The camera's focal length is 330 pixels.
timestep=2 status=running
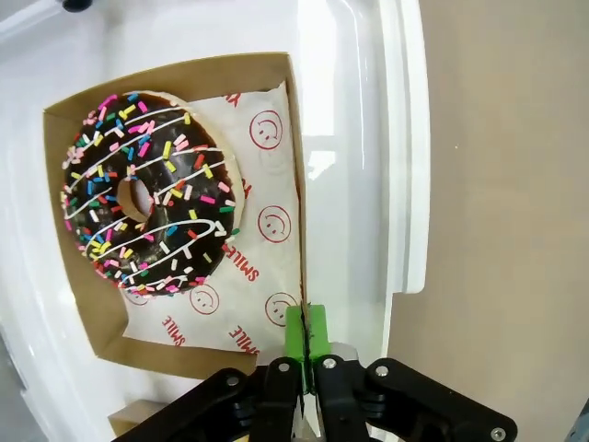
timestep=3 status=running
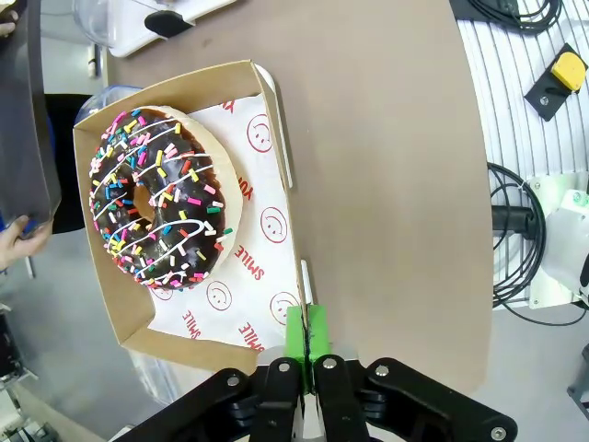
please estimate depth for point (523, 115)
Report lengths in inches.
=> 17.5 inches.
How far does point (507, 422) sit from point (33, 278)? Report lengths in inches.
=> About 135.2 inches apart.
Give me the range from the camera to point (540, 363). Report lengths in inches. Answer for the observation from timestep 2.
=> Somewhere near 7.8 inches.
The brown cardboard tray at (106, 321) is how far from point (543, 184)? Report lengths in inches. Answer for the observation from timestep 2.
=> 11.0 inches
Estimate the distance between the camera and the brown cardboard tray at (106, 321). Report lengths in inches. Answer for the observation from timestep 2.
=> Roughly 6.8 inches.
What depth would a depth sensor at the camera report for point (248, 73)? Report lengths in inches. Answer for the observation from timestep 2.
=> 5.3 inches from the camera.
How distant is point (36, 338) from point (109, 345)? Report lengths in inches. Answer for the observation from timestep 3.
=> It's about 58.6 inches.
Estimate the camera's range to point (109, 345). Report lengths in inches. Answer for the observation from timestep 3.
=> Roughly 83.9 inches.
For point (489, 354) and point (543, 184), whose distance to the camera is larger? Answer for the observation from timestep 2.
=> The more distant is point (489, 354).
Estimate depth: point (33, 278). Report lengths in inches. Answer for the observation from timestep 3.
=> The camera is 94.5 inches from point (33, 278).
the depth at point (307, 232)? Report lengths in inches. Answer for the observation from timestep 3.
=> Estimated at 18.1 inches.
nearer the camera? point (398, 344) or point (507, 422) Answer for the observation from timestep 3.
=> Point (507, 422), it seems.
